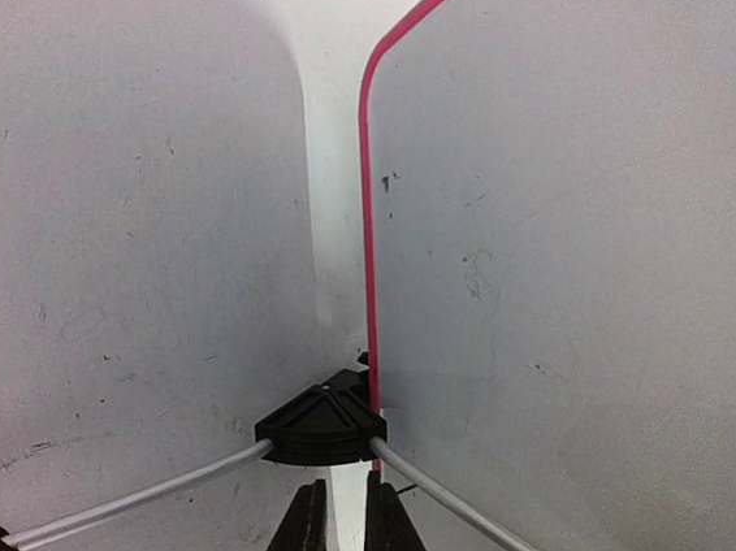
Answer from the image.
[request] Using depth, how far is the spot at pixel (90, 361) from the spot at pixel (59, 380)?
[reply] 10 mm.
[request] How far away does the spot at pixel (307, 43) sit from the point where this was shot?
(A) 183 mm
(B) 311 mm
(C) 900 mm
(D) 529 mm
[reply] A
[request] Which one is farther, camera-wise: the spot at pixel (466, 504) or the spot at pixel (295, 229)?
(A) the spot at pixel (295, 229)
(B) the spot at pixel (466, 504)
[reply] A
